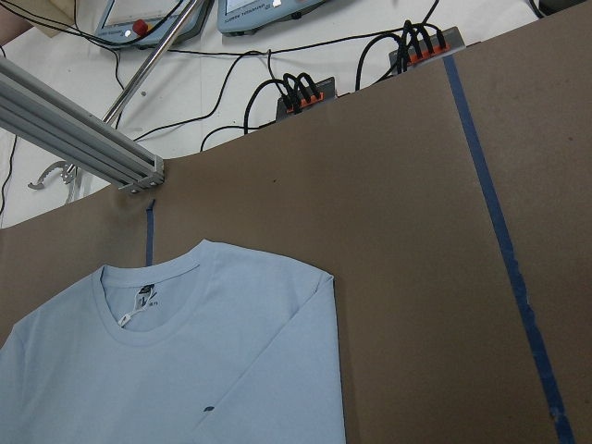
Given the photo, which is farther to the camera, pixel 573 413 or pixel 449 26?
pixel 449 26

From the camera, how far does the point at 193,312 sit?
0.482 metres

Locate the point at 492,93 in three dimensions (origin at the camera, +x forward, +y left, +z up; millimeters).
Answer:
(418, -191, 124)

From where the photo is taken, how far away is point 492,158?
0.397 meters

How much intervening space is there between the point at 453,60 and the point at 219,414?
433 mm

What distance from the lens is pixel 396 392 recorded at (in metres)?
0.365

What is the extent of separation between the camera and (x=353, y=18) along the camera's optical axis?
0.662 metres

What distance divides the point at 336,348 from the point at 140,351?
242mm

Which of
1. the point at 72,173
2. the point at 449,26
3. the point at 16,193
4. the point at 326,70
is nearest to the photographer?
the point at 449,26

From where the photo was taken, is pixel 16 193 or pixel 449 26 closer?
pixel 449 26

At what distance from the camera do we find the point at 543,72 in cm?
40.3

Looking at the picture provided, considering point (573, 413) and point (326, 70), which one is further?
point (326, 70)

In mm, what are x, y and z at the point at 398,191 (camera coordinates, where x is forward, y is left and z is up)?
(427, -101, 29)

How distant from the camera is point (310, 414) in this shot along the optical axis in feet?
1.261

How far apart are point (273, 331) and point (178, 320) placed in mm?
123

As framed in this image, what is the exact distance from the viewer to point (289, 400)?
1.303ft

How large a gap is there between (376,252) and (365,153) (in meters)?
0.111

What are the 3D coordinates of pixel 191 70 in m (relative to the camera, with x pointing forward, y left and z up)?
(0.793, 0.195, 0.278)

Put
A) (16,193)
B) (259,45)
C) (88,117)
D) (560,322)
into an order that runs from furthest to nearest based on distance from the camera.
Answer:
(16,193), (259,45), (88,117), (560,322)

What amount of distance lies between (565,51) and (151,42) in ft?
2.337

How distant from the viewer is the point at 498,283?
14.18 inches

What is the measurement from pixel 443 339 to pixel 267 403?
173 mm

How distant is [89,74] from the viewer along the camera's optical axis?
0.942m
